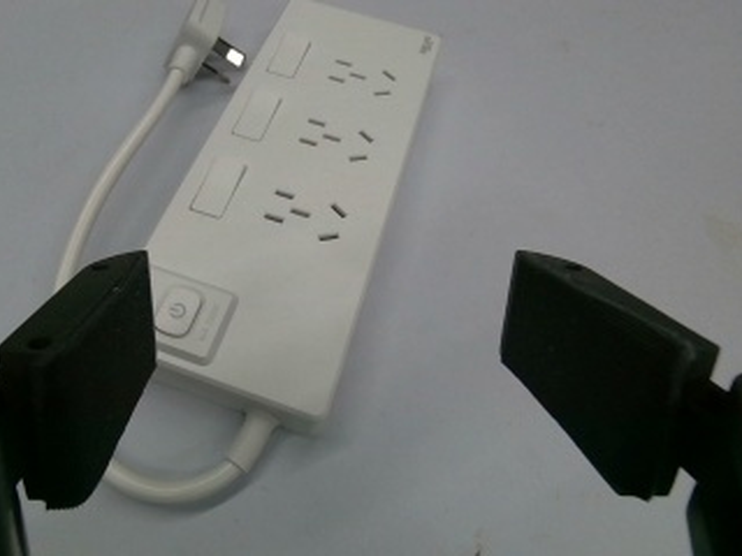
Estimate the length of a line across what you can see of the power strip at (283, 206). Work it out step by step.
Actual span ~ 8.2 cm
Edges: (186, 177), (379, 236)
Apparent span = sqrt((379 - 186)**2 + (236 - 177)**2) = 202 px
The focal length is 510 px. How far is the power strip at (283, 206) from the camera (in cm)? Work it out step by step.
Depth = focal length * actual span / apparent span = 510 * 8.2 / 202 = 20.7 cm
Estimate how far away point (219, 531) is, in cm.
16.9
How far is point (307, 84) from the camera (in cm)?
23.8
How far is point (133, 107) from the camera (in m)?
0.258
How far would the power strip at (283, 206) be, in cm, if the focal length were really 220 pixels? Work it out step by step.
Depth = focal length * actual span / apparent span = 220 * 8.2 / 202 = 8.9 cm
